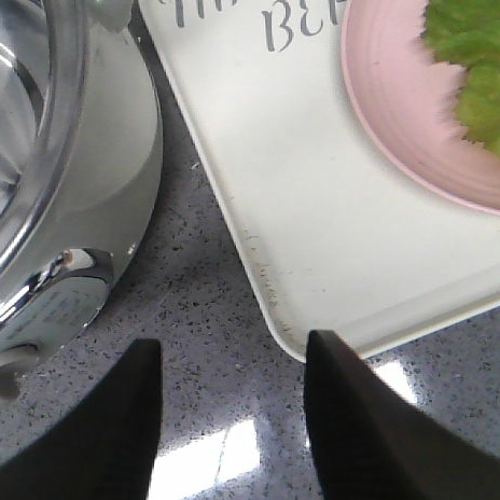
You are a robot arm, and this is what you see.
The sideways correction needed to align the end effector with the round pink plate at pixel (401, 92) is 10.3 centimeters to the right.
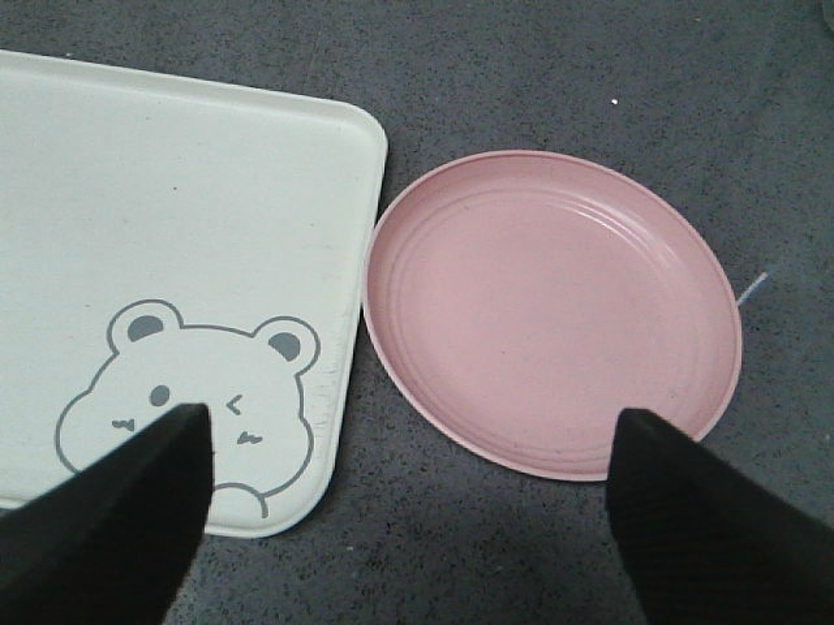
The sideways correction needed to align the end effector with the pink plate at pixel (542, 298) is 7.2 centimeters to the right.
